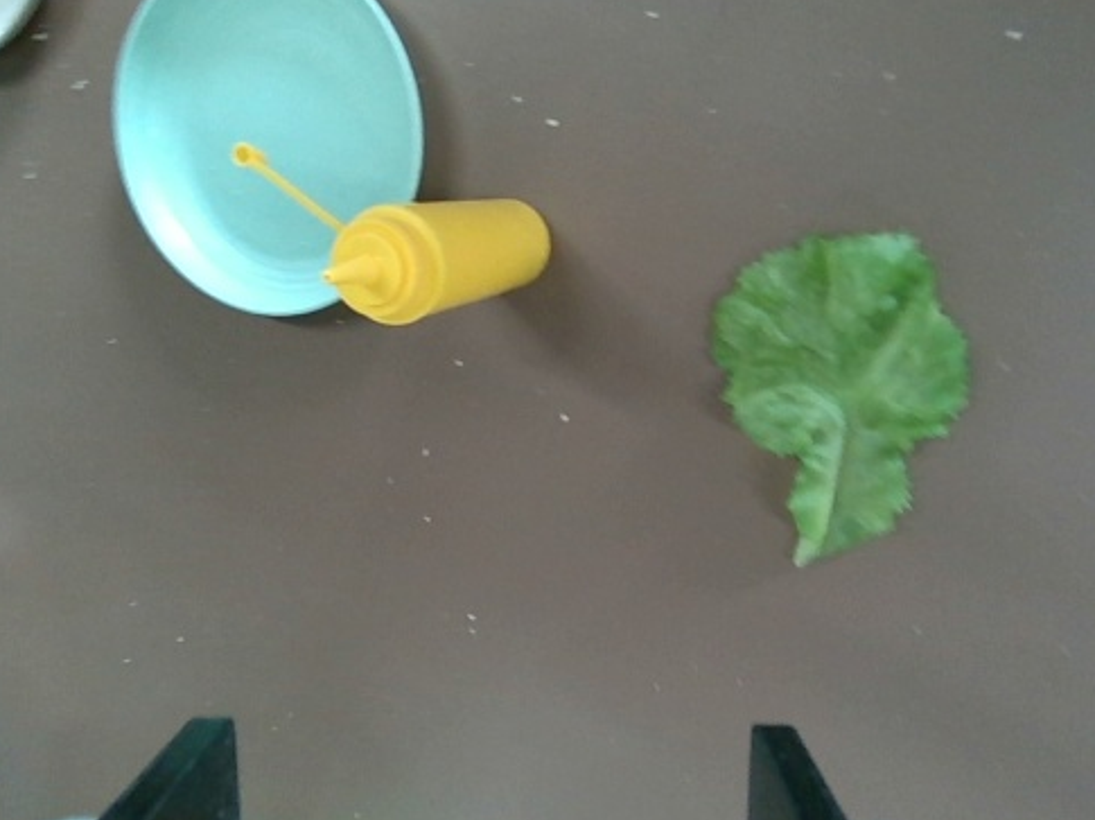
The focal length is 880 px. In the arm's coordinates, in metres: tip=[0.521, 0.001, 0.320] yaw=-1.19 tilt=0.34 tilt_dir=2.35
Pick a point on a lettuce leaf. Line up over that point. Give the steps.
Lettuce leaf: pixel (841, 355)
Where the gripper would land: (718, 396)
Gap right in the image: about 0.061 m
Gap up in the image: about 0.025 m
Image right, in the arm's axes = (cos(yaw), sin(yaw)) = (cos(-1.19), sin(-1.19)) = (0.372, -0.928)
Image up, in the arm's axes = (-sin(yaw), cos(yaw)) = (0.928, 0.372)
Move = gap right * image right + gap up * image up = 0.061 * (0.372, -0.928) + 0.025 * (0.928, 0.372) = (0.046, -0.047) m
Goal = tip + move = (0.521, 0.001) + (0.046, -0.047) = (0.567, -0.046) m
Distance to move = sqrt(0.046^2 + (-0.047)^2) = 0.066 m
Already lined up (within 0.02 m)? 0.066 >= 0.02, so no
